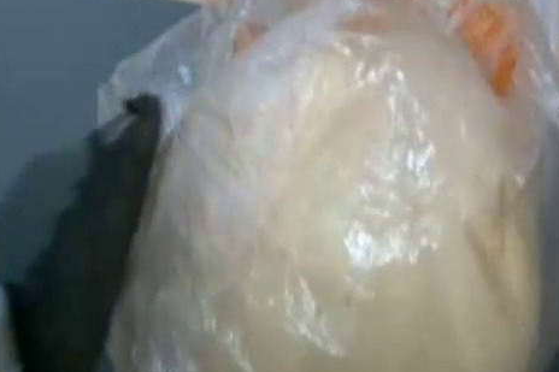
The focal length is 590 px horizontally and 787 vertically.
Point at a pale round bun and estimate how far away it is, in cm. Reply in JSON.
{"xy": [328, 323], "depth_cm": 8.8}
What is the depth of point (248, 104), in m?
0.106
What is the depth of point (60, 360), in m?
0.082
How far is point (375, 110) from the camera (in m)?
0.099
